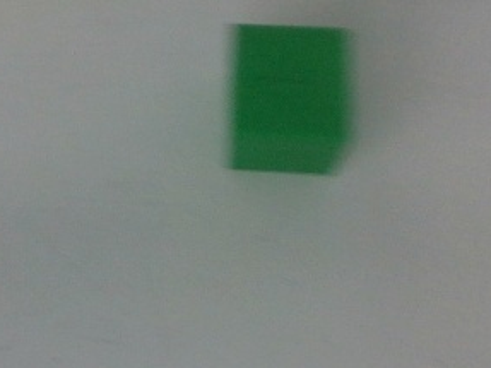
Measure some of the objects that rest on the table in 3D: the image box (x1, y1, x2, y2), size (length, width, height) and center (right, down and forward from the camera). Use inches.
green cube: [231, 24, 352, 175], [2.2, 1.9, 1.8], [0.7, -1.3, 13.9] in

